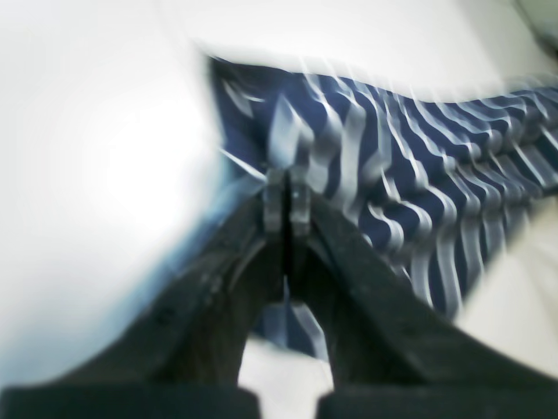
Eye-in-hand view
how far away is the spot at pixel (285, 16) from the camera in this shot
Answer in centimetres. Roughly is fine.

33 cm

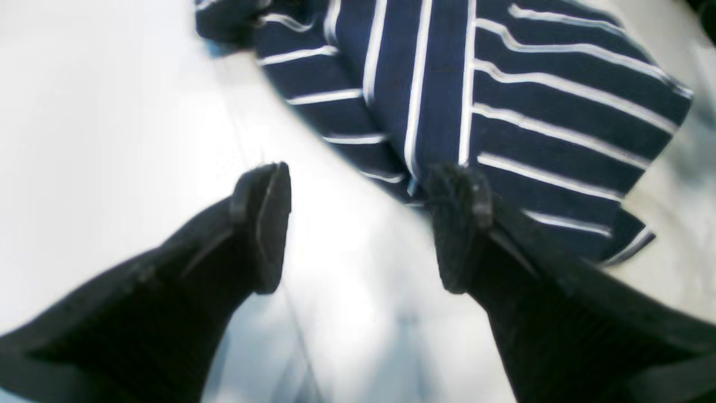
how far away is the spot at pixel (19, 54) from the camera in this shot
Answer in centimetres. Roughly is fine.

20 cm

